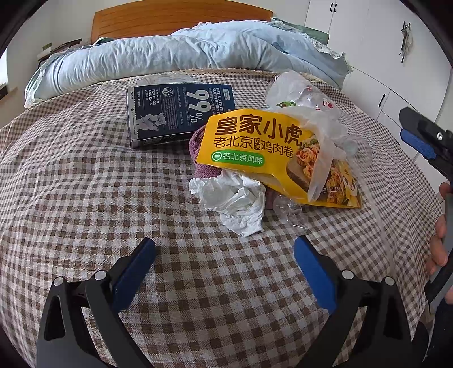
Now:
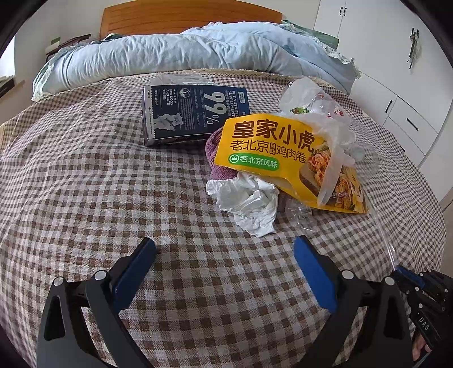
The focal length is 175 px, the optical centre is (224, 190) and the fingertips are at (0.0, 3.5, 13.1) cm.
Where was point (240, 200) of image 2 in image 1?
[224, 198]
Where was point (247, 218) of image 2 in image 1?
[233, 217]
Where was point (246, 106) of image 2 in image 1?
[231, 103]
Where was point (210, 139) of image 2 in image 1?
[193, 137]
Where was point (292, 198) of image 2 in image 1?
[280, 195]
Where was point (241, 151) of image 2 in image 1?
[224, 148]
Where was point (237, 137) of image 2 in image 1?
[220, 133]
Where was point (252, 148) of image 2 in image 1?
[235, 145]
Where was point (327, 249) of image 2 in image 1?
[319, 246]
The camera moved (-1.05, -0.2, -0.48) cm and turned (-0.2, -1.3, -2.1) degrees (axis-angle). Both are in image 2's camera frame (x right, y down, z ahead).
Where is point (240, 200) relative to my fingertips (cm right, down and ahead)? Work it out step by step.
Same point in image 1: (224, 198)
Lens distortion: small
Corrected for the turn = (224, 198) rotated by (0.2, 1.3, 2.1) degrees = (228, 197)
Shift in x = 228 - 240 = -12 px
Pixels from centre = 228 - 224 = 4 px
Depth = (focal length × move right - pixels from centre × move ahead) / shift = (175 × (-1.05) - 4 × (-0.48)) / (-12) = (-183.75 - (-1.92)) / (-12) = -181.83 / (-12) = 15.2 cm
Right of the camera = (x - centre x) × depth / focal length = (240 - 224) × 15.2 / 175 = 1.4 cm
Down from the camera = (y - centre y) × depth / focal length = (200 - 190) × 15.2 / 175 = 0.9 cm
Offset = (right, down, depth) - fingertips = (1.4, 0.9, 15.2) - (0.0, 3.5, 13.1) = (1.4, -2.6, 2.1) cm
Would closing now pinch that exact spot? no
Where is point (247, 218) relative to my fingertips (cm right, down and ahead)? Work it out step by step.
Same point in image 1: (233, 217)
Lens distortion: small
Corrected for the turn = (233, 217) rotated by (0.2, 1.3, 2.1) degrees = (236, 217)
Shift in x = 236 - 247 = -11 px
Pixels from centre = 236 - 224 = 12 px
Depth = (focal length × move right - pixels from centre × move ahead) / shift = (175 × (-1.05) - 12 × (-0.48)) / (-11) = (-183.75 - (-5.76)) / (-11) = -177.99 / (-11) = 16.2 cm
Right of the camera = (x - centre x) × depth / focal length = (247 - 224) × 16.2 / 175 = 2.1 cm
Down from the camera = (y - centre y) × depth / focal length = (218 - 190) × 16.2 / 175 = 2.6 cm
Offset = (right, down, depth) - fingertips = (2.1, 2.6, 16.2) - (0.0, 3.5, 13.1) = (2.1, -0.9, 3.1) cm
Would closing now pinch that exact spot? no
